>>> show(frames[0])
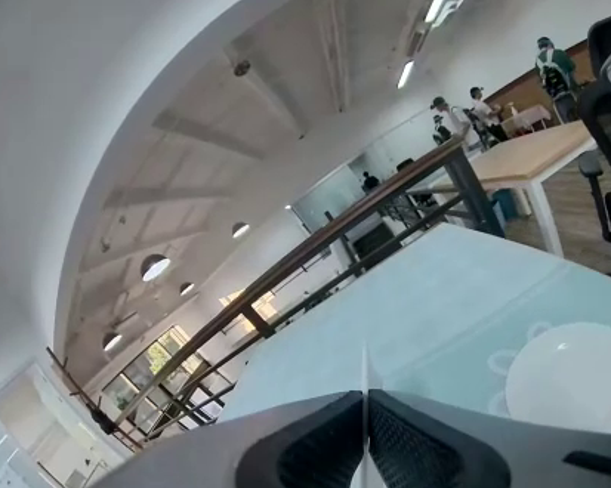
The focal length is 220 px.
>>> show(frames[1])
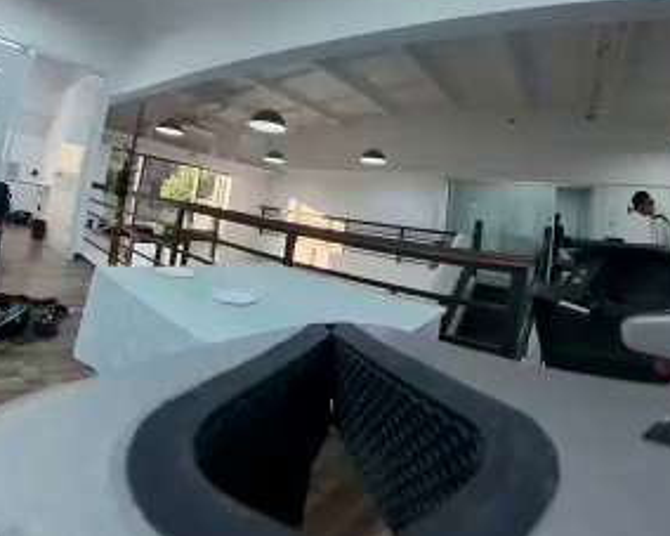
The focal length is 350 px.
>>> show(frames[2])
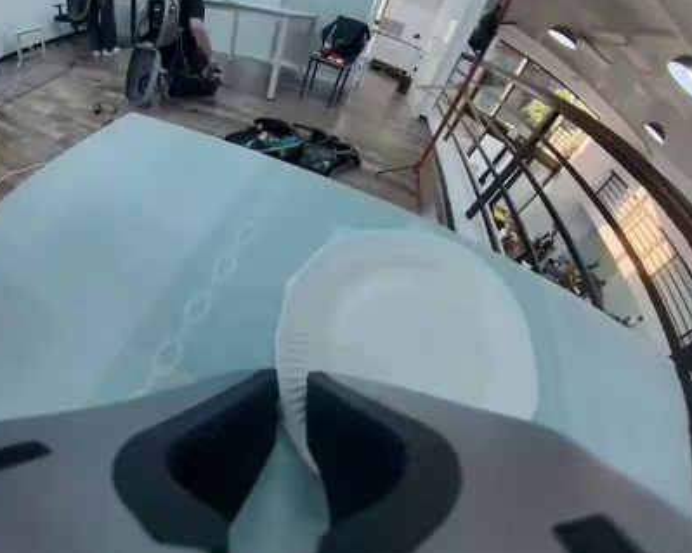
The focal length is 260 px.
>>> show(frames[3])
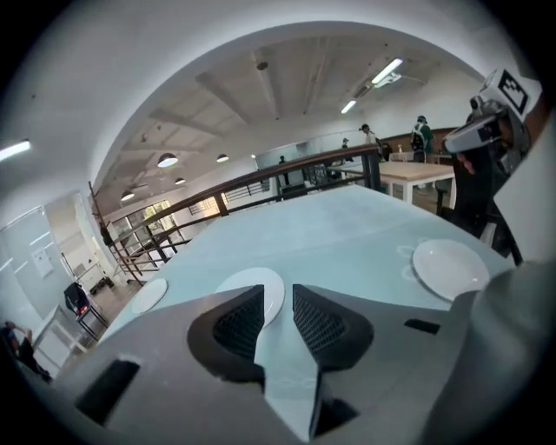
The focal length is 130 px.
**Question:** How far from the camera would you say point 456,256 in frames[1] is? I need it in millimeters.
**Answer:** approximately 1605 mm

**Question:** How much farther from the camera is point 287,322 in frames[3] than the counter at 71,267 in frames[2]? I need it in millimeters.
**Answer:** 62 mm

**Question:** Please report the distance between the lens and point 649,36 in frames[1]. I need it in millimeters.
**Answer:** approximately 2669 mm

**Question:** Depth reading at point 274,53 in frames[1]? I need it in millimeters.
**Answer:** approximately 2112 mm

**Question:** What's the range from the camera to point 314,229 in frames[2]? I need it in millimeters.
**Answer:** approximately 185 mm

